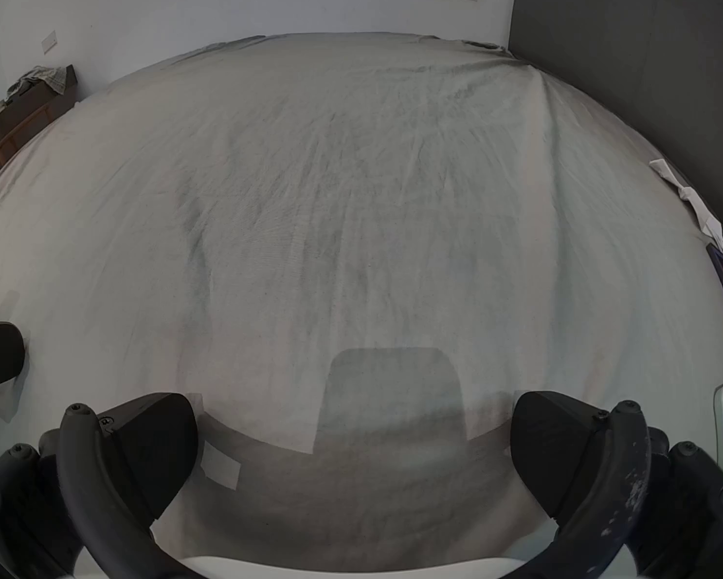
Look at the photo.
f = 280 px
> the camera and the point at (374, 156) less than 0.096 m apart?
no
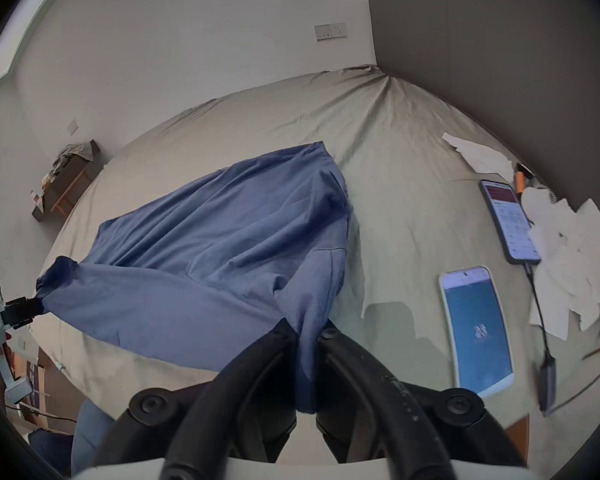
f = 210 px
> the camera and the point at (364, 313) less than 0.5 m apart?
yes
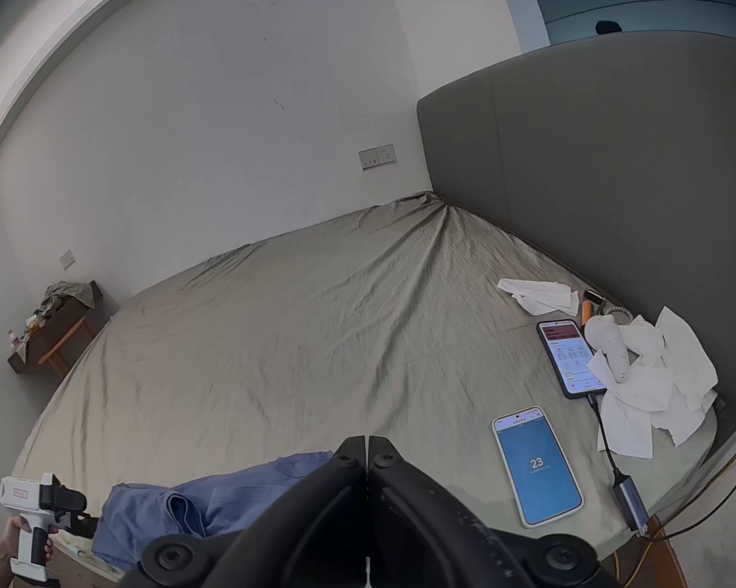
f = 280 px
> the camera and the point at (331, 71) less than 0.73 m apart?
no
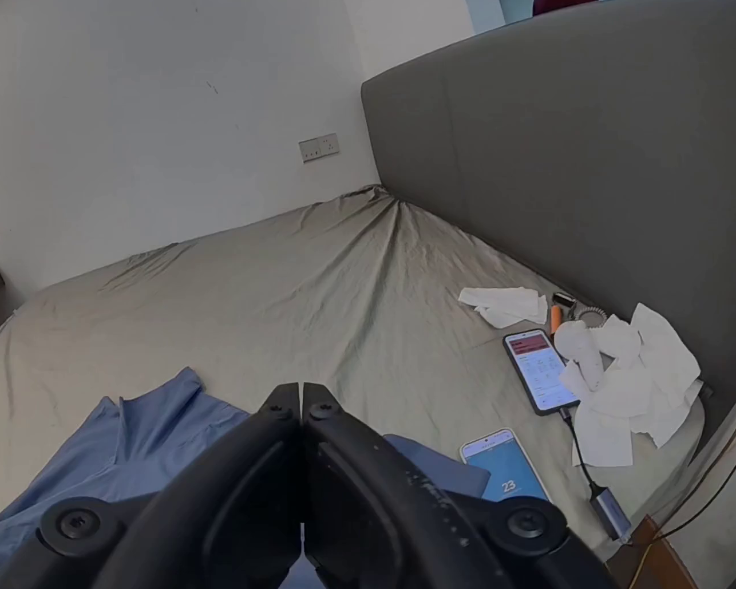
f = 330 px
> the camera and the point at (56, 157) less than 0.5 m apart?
no
